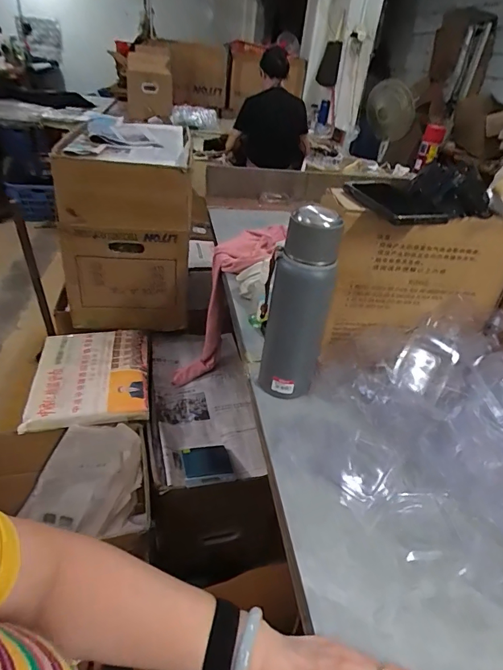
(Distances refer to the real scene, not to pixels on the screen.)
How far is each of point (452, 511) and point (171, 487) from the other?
564mm

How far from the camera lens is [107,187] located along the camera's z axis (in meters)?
0.98

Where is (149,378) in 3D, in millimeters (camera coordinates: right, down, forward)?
(-279, 119, 1110)

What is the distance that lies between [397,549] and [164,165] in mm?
935

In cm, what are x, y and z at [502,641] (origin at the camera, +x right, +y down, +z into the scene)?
(23.6, 28.9, 38.4)

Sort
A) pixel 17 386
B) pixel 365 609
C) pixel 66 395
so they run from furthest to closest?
pixel 17 386
pixel 66 395
pixel 365 609

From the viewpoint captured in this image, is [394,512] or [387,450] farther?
[387,450]

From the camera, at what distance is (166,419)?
3.478 ft

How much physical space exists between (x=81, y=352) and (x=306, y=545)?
874 mm

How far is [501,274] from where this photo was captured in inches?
24.52

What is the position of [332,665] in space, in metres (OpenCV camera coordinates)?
(0.065, 0.263, 0.324)

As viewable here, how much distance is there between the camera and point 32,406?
0.95m

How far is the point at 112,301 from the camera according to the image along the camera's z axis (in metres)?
1.17

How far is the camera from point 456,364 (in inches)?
22.92

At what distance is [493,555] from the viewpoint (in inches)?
17.52

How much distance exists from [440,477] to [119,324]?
39.50 inches

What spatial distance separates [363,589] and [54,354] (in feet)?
3.19

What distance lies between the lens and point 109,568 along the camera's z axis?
1.142ft

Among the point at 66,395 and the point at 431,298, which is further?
the point at 66,395

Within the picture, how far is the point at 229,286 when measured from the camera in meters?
0.93

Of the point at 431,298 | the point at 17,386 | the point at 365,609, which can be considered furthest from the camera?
the point at 17,386

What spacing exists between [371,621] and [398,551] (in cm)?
8.2

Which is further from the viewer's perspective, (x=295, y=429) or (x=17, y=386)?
(x=17, y=386)
